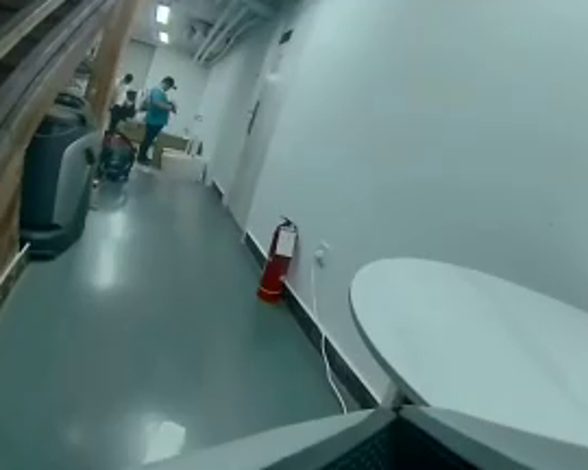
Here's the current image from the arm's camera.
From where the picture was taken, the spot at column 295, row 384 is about 133 centimetres away.
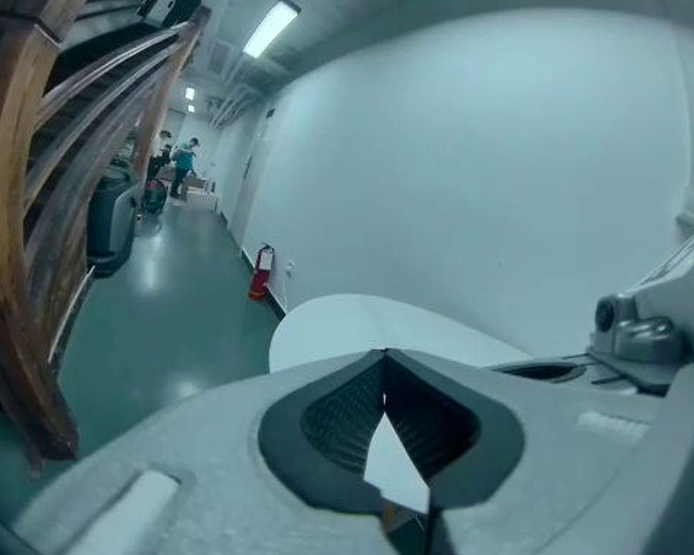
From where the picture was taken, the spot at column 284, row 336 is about 37 centimetres away.
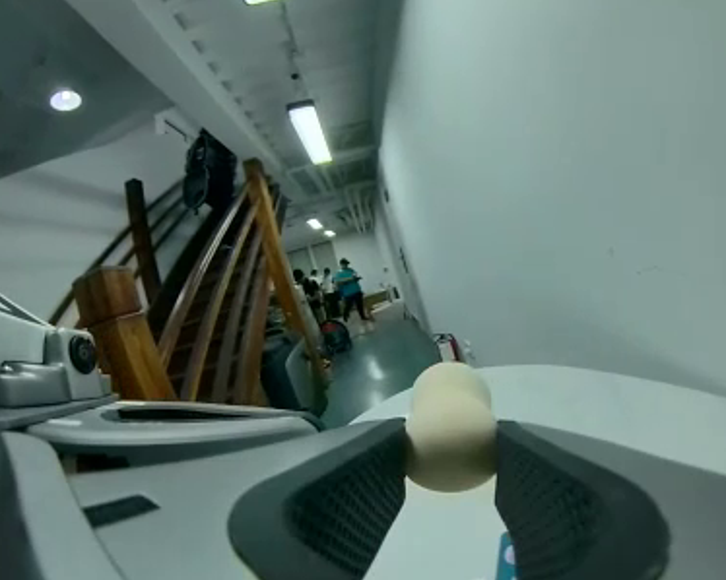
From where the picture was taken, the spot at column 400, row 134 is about 187 centimetres away.
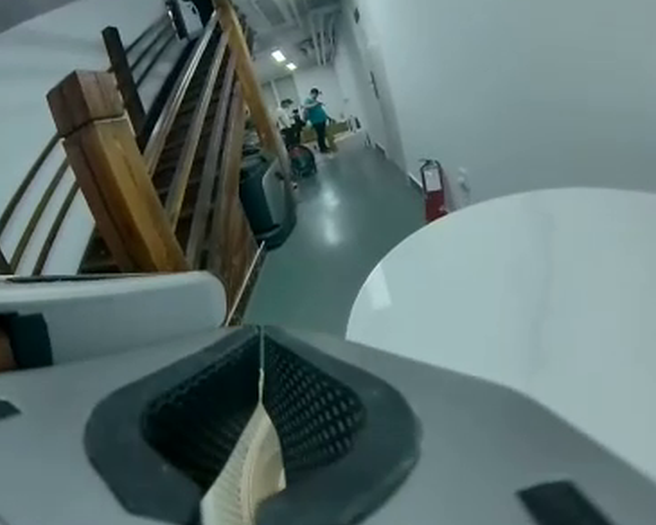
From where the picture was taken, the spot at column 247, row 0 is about 215 centimetres away.
